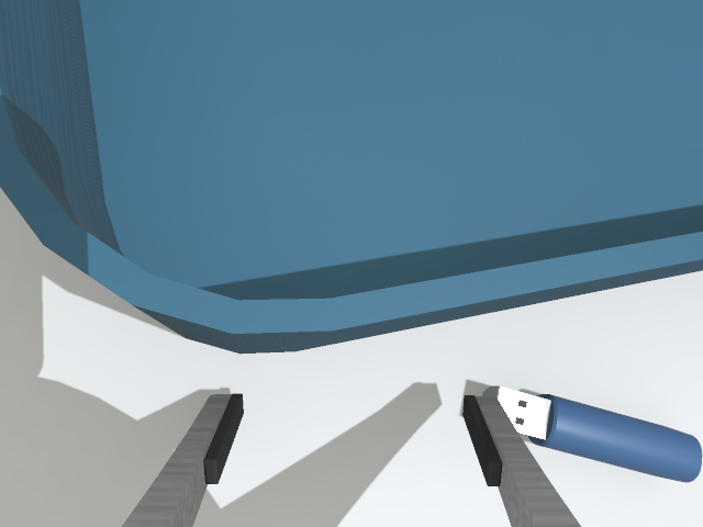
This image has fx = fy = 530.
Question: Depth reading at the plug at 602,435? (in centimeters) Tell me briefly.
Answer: Around 10.8 centimeters.

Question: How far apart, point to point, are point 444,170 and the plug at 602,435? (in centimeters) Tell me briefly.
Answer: Roughly 6.6 centimeters.

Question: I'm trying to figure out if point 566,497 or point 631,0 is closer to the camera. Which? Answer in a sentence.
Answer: I'd say point 566,497.

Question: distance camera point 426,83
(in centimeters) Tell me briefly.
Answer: Approximately 12.7 centimeters.

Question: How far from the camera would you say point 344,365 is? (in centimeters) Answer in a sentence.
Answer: Point 344,365 sits about 11.2 centimeters away.

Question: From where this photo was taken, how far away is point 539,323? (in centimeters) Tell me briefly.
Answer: Somewhere near 12.3 centimeters.

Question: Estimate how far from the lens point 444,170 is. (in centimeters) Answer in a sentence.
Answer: That's 12.3 centimeters.

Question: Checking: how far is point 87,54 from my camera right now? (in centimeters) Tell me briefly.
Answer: Looks like 11.3 centimeters.

